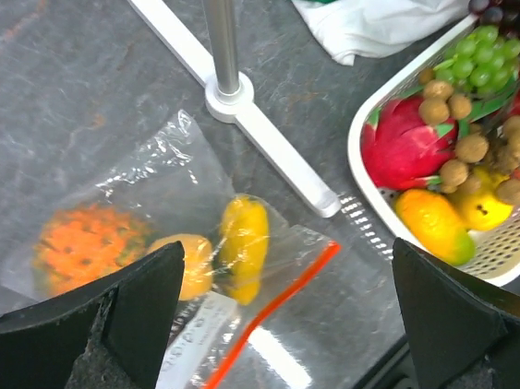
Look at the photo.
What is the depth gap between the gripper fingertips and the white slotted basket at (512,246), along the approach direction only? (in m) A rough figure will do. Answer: 0.14 m or so.
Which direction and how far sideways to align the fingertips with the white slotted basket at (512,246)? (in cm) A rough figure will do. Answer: Maybe 25 cm right.
